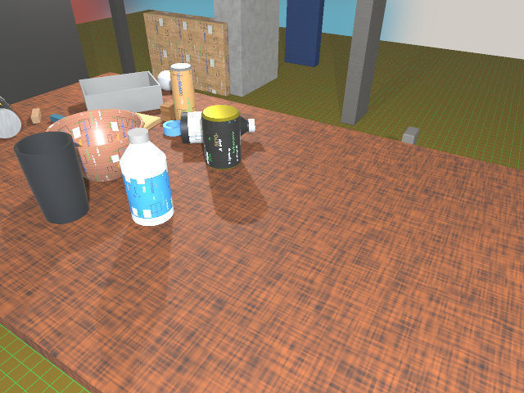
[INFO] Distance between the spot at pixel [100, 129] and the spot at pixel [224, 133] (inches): 10.7
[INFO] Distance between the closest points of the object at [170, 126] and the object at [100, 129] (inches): 4.3
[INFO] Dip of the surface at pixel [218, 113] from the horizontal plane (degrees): 0
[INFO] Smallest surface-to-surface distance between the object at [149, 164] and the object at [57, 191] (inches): 2.8
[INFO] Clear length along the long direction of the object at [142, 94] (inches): 7.0
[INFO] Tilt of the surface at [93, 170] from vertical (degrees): 28
